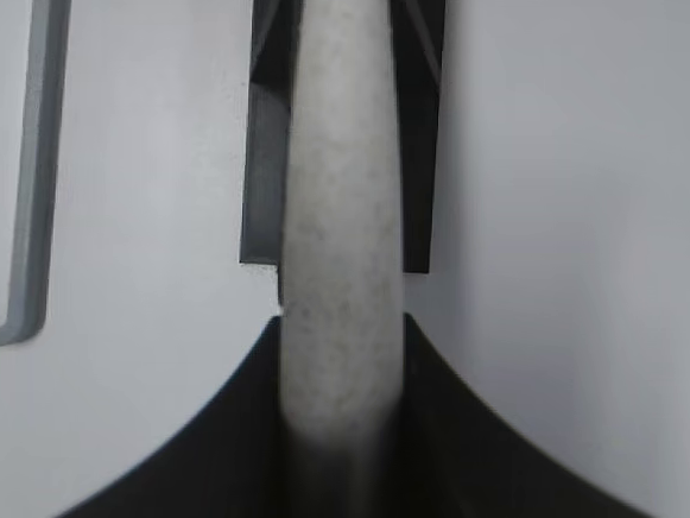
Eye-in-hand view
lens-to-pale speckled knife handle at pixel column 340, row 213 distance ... 8.6 centimeters
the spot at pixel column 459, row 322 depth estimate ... 24.3 centimeters
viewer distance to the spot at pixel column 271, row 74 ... 21.8 centimeters
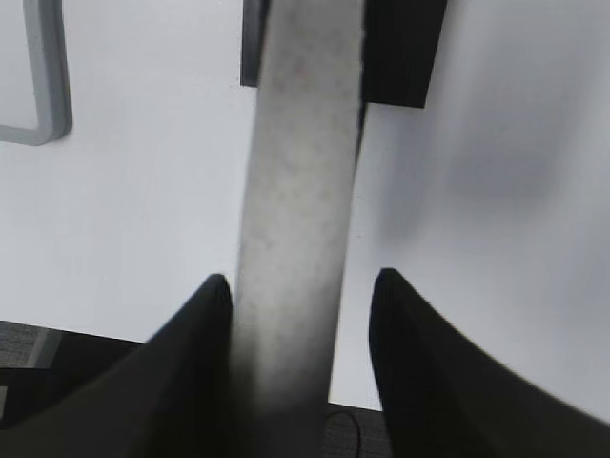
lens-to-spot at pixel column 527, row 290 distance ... 23.3 centimeters
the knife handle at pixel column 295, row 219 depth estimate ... 7.1 centimeters
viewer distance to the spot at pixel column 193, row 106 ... 20.9 centimeters
